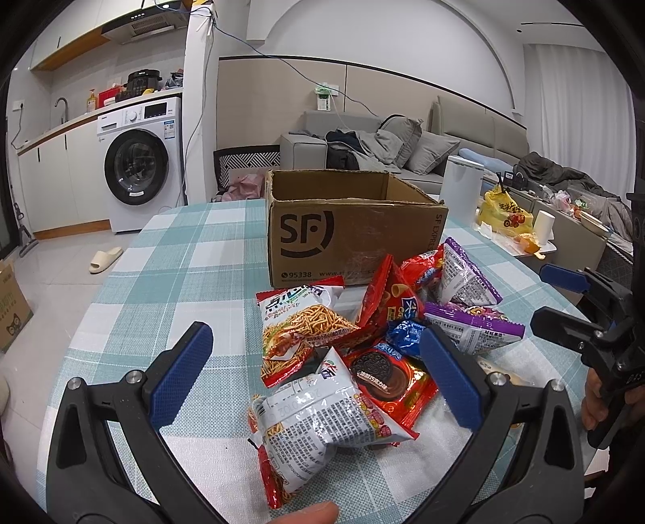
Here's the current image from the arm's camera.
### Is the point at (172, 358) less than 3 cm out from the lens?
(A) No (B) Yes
(A)

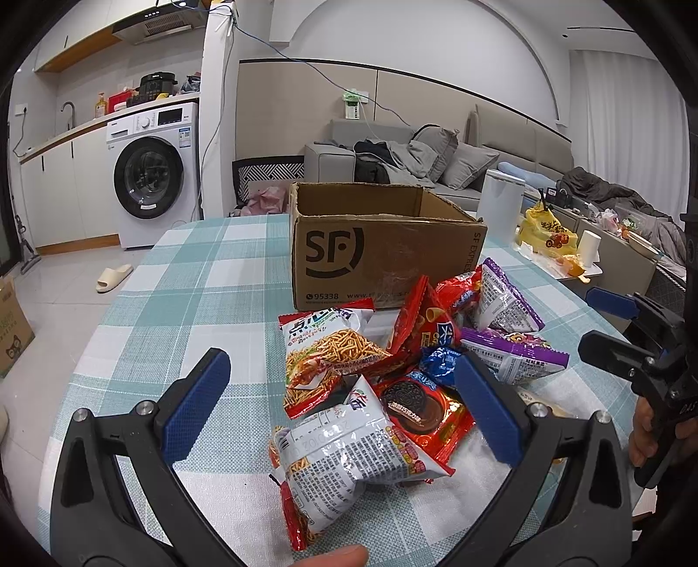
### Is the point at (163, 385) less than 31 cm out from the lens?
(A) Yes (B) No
(A)

